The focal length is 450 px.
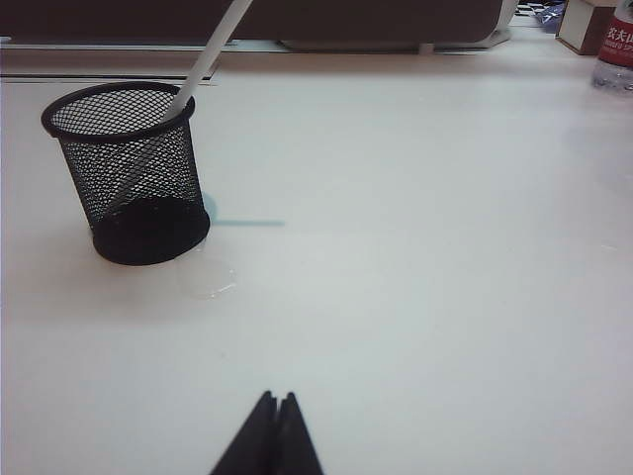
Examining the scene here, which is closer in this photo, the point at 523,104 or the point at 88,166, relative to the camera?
the point at 88,166

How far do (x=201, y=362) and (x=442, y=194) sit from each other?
9.78 inches

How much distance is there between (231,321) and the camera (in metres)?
0.273

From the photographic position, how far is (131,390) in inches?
9.24

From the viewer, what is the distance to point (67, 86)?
1.916 ft

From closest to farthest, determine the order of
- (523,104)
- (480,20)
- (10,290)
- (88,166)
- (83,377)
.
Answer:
1. (83,377)
2. (88,166)
3. (10,290)
4. (523,104)
5. (480,20)

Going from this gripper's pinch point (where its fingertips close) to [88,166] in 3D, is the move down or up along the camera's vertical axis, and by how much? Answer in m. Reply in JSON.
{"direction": "up", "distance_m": 0.078}

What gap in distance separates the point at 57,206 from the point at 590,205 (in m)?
0.443

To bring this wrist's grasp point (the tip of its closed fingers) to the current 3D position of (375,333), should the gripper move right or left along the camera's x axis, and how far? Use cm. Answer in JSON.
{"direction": "right", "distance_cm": 4.0}

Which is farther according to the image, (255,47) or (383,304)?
(255,47)

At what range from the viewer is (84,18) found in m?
0.695

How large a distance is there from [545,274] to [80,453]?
295mm

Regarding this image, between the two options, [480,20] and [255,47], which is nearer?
[480,20]

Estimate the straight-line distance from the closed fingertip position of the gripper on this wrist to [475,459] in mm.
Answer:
153

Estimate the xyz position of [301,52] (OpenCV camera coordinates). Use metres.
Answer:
(-0.034, -0.294, 0.725)

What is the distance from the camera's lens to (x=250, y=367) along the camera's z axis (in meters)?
0.247

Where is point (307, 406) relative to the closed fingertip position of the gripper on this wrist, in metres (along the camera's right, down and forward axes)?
(0.001, 0.049, 0.133)

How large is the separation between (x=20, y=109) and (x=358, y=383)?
521 mm

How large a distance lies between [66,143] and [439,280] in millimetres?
246

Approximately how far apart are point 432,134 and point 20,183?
0.402 metres

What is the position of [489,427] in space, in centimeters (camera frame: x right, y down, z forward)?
(8.2, 9.4, 22.2)

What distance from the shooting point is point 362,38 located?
28.01 inches

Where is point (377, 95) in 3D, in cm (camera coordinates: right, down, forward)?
(7.1, -18.1, 58.1)

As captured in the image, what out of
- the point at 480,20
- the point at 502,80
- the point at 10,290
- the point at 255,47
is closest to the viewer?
the point at 10,290

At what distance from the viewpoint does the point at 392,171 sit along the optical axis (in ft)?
1.391

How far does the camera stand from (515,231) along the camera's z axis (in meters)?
0.352

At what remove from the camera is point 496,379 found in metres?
0.244
